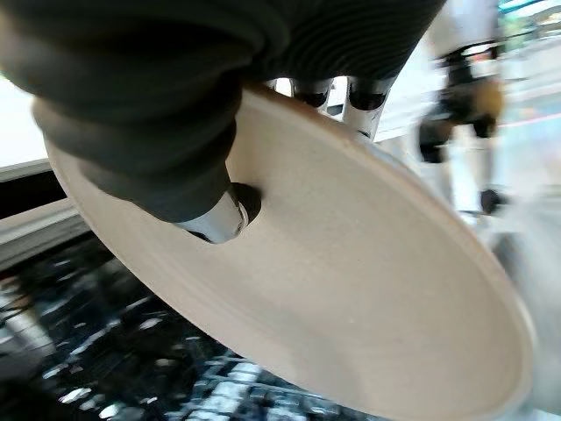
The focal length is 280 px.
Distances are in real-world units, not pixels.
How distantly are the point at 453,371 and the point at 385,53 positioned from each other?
0.150 m

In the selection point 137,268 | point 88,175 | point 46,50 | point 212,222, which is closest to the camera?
point 46,50

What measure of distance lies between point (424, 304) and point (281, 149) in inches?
3.84

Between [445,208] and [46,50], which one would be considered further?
[445,208]

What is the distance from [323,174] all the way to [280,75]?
3.6 centimetres

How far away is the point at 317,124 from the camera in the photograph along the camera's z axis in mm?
82

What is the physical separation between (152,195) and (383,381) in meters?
0.186

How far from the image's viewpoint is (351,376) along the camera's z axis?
7.86 inches

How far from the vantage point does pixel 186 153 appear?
67 millimetres

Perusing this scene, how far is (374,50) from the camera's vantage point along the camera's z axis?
85 mm

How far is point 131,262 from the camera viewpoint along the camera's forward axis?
0.220 metres

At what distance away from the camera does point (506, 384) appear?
11.9 cm

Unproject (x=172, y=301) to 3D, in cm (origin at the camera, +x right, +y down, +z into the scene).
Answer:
(-8.0, 6.5, 23.2)

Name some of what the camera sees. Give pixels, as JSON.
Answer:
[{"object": "plate", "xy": [351, 290]}]

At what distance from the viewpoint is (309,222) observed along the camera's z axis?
13.4cm

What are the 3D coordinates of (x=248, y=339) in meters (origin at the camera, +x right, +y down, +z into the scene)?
(-0.016, 0.098, 0.235)

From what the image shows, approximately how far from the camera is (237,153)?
11.3 centimetres

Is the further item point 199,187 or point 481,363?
point 481,363
